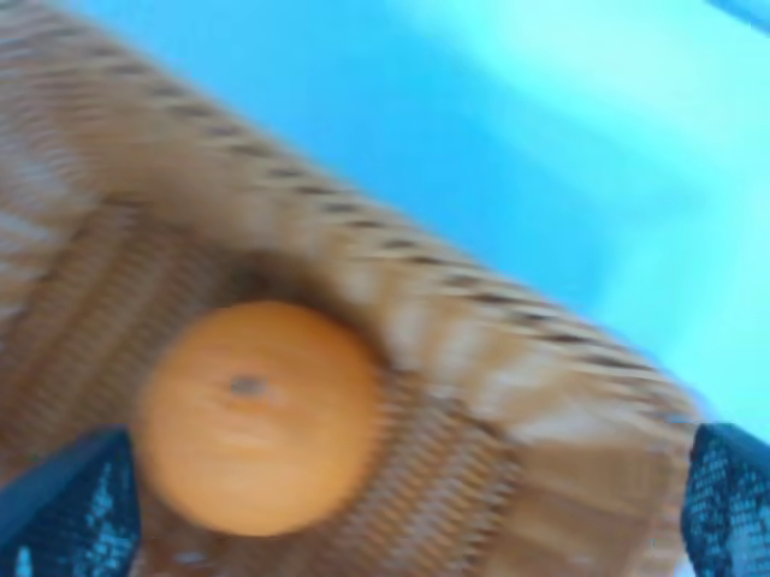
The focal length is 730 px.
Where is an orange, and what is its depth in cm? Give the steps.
Pixel: (255, 415)
Edge pixels: (251, 536), (267, 301)
Size in pixels = sqrt((267 - 251)^2 + (536 - 301)^2) = 236 px
Actual size ≈ 8.5 cm
Depth = focal length * actual size / size in pixels = 730 * 8.5 / 236 = 26.3 cm
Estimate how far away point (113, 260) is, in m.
0.324
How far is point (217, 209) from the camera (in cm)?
29.2
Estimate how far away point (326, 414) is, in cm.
25.8
